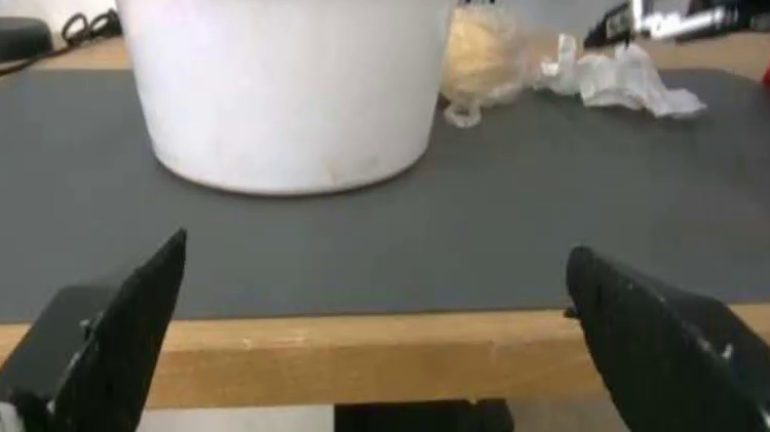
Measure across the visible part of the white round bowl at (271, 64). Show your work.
Real span ≈ 18.7 cm
Opposite edges: (126, 46), (440, 85)
Apparent span = sqrt((440 - 126)^2 + (85 - 46)^2) = 316 px
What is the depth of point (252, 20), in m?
0.24
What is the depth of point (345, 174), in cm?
28.4
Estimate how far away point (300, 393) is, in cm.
20.7
